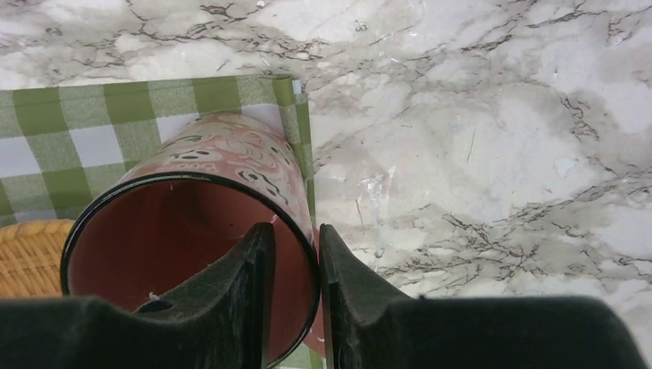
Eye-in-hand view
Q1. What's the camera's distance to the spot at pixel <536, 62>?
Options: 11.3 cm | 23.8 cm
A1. 23.8 cm

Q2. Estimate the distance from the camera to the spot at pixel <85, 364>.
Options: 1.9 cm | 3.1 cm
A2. 3.1 cm

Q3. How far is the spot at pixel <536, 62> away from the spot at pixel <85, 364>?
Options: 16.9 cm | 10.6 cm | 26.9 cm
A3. 26.9 cm

